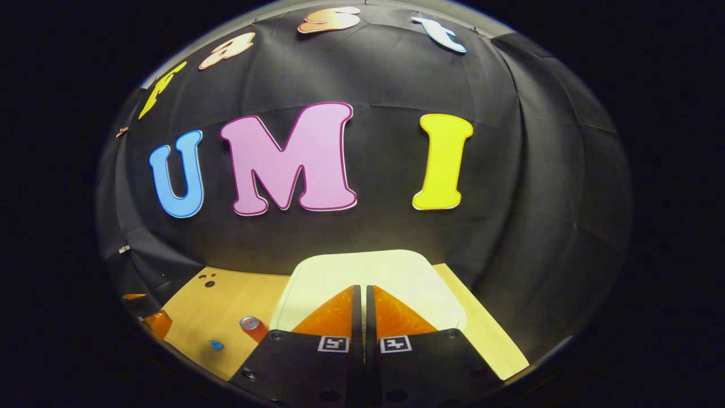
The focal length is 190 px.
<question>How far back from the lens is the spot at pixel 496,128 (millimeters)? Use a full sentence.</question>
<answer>The distance from the camera to the spot at pixel 496,128 is 389 mm.</answer>
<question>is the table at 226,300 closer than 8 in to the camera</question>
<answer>No.</answer>
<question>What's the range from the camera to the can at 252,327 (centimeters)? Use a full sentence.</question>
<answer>The can at 252,327 sits 26.8 cm from the camera.</answer>
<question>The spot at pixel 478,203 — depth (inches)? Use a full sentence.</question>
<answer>Seen from the camera, the spot at pixel 478,203 lies at a depth of 19.8 in.</answer>
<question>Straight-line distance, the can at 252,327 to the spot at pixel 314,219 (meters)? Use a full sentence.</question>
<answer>The 3D distance between the can at 252,327 and the spot at pixel 314,219 comes to 0.362 m.</answer>
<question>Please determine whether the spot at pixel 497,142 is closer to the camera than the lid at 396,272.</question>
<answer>No.</answer>
